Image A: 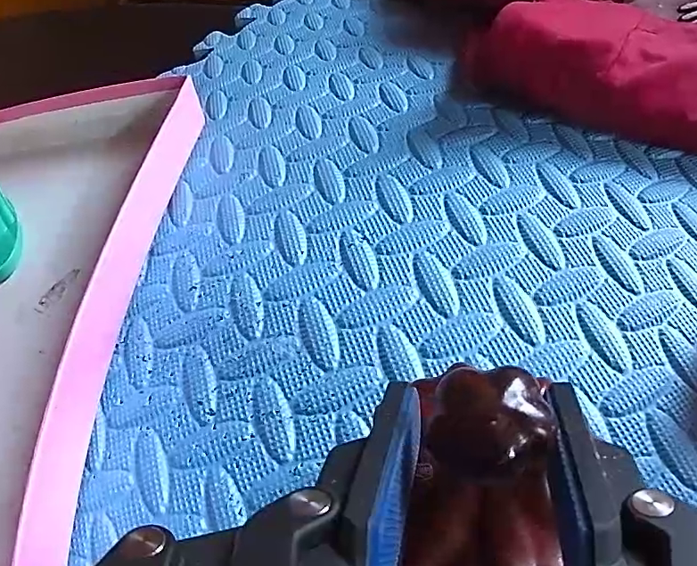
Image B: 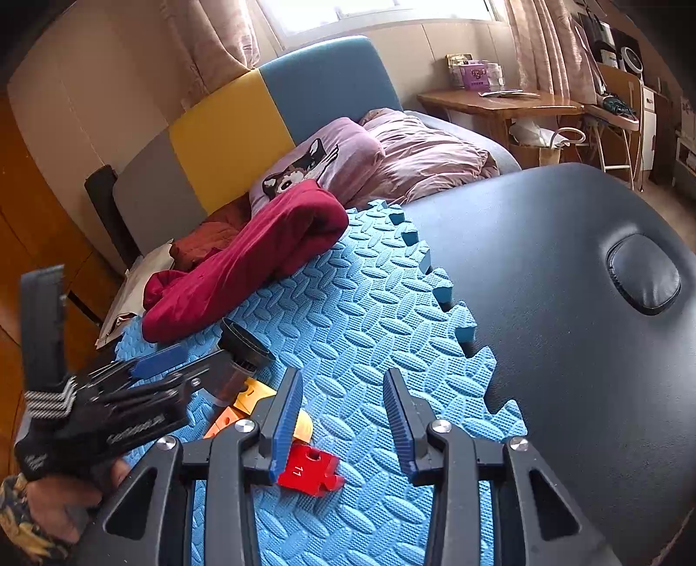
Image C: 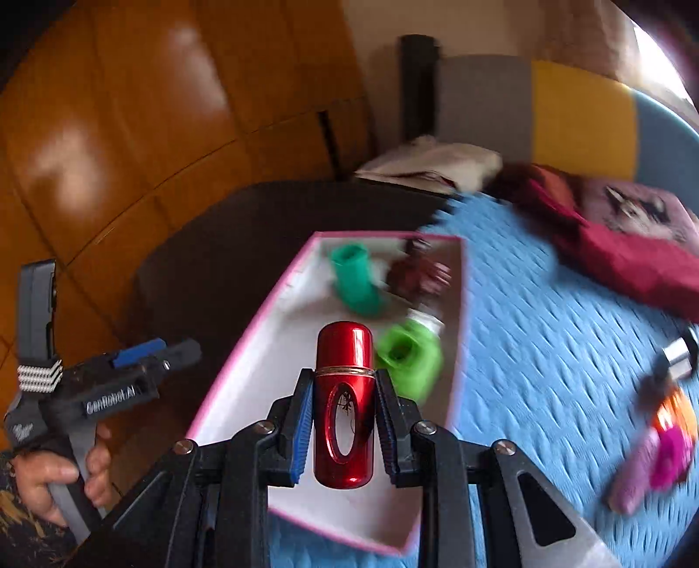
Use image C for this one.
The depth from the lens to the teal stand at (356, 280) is 255 millimetres.
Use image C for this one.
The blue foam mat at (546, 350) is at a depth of 190 millimetres.
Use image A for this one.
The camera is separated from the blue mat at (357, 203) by 227 millimetres.
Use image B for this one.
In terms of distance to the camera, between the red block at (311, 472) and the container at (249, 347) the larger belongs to the container.
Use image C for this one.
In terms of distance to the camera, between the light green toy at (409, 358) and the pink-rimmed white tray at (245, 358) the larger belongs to the pink-rimmed white tray.
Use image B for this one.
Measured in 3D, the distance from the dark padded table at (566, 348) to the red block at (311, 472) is 204 millimetres.
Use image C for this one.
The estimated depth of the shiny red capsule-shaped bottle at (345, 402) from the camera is 103 millimetres.
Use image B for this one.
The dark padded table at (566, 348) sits 149 millimetres from the camera.
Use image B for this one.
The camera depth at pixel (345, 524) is 128 millimetres.
